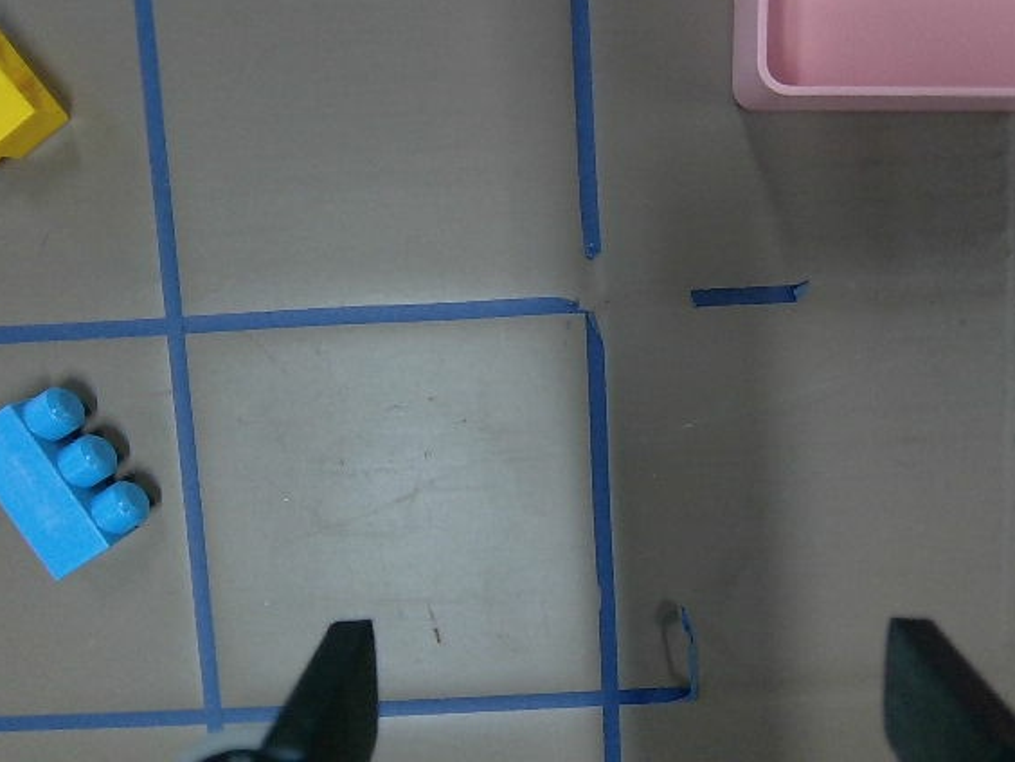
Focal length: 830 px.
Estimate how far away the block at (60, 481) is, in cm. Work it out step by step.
Actual size ≈ 9.4 cm
Edge pixels: (7, 407), (107, 548)
Apparent size = √((107 − 7)² + (548 − 407)²) = 173 px
Distance = focal length × actual size ÷ apparent size = 830 × 9.4 ÷ 173 = 45.1 cm
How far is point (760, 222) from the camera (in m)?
0.47
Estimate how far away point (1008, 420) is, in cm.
48.5
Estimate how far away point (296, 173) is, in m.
0.47
